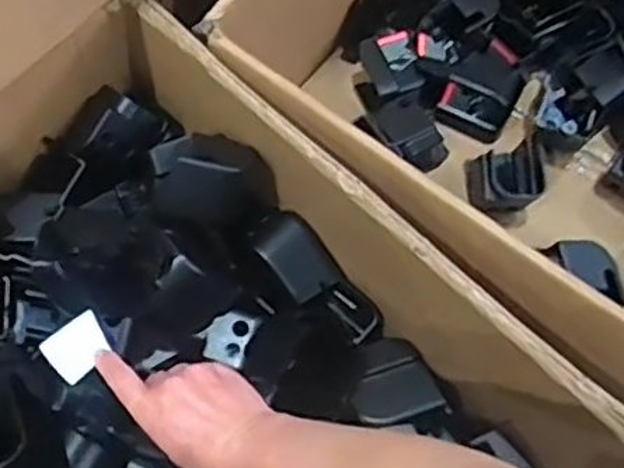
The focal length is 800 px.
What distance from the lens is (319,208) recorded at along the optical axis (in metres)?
0.652

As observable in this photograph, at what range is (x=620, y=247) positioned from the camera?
2.977ft

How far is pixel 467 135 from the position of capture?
93.4 cm

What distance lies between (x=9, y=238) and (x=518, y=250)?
420 millimetres

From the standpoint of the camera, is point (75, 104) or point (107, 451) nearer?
point (107, 451)

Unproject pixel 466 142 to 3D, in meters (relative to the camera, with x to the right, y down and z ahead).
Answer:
(0.170, -0.104, 0.934)

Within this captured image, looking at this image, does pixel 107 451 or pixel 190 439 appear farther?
pixel 107 451

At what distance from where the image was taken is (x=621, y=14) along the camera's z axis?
37.16 inches

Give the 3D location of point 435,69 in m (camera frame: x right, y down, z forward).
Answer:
(0.134, -0.183, 0.911)

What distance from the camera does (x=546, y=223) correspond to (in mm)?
931

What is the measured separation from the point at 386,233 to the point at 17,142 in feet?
1.118

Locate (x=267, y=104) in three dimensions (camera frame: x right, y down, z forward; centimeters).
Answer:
(-3.5, -10.1, 61.7)

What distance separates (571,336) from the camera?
62.6 centimetres

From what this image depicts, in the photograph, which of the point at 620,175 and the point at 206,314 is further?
the point at 620,175

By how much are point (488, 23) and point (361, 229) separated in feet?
1.489

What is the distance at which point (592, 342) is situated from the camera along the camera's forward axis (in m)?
0.618

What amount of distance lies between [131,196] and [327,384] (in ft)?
0.821

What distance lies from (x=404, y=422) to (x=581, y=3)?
1.840ft

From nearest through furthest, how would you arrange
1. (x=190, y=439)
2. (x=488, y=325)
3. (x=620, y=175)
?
(x=190, y=439) → (x=488, y=325) → (x=620, y=175)

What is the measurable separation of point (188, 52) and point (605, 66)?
1.820 feet

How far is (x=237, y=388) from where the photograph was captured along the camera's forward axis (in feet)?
1.702

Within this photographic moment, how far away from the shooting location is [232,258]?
676 mm

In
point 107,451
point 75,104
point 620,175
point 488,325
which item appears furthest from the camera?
point 620,175
